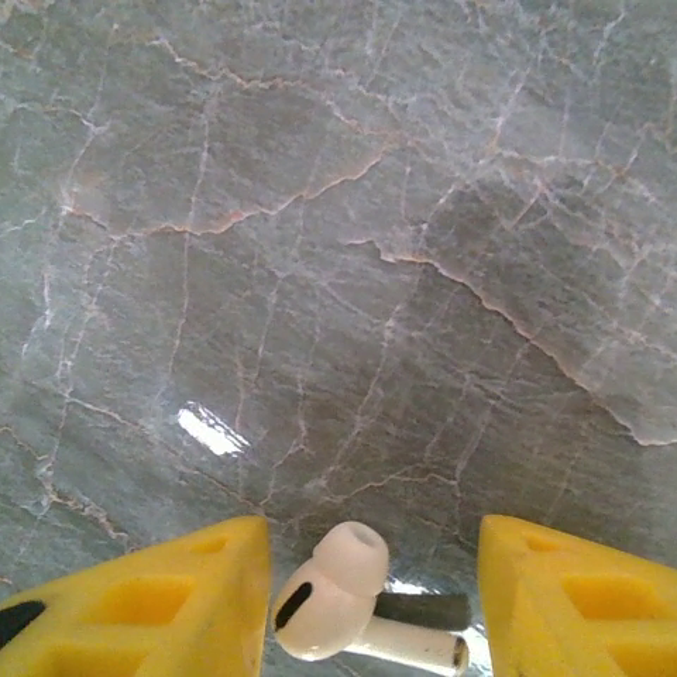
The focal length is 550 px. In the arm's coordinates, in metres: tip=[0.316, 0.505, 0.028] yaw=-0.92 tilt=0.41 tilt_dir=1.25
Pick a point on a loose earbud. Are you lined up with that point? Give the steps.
Loose earbud: pixel (332, 591)
Going straight down, the gripper lands at: (374, 541)
Gap right in the image ~ -0.006 m
Gap up in the image ~ -0.006 m
Image right, in the arm's axes = (cos(yaw), sin(yaw)) = (cos(-0.92), sin(-0.92)) = (0.606, -0.796)
Image up, in the arm's axes = (-sin(yaw), cos(yaw)) = (0.796, 0.606)
Move = gap right * image right + gap up * image up = -0.006 * (0.606, -0.796) + (-0.006) * (0.796, 0.606) = (-0.008, 0.001) m
Goal = tip + move = (0.316, 0.505) + (-0.008, 0.001) = (0.308, 0.506) m
Length of the move = sqrt((-0.008)**2 + 0.001**2) = 0.008 m
Lined up (within 0.02 m)? 0.008 < 0.02, so yes
